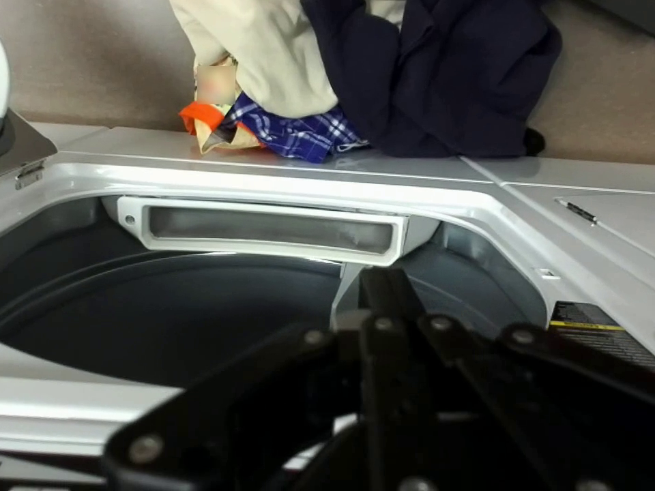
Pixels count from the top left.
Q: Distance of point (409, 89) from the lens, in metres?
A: 0.864
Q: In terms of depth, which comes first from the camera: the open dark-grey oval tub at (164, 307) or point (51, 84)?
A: open dark-grey oval tub at (164, 307)
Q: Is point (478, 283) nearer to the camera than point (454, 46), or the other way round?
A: point (478, 283)
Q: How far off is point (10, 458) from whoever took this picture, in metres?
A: 0.203
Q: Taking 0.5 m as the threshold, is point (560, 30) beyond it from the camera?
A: yes
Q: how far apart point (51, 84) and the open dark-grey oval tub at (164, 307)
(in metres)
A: 0.540
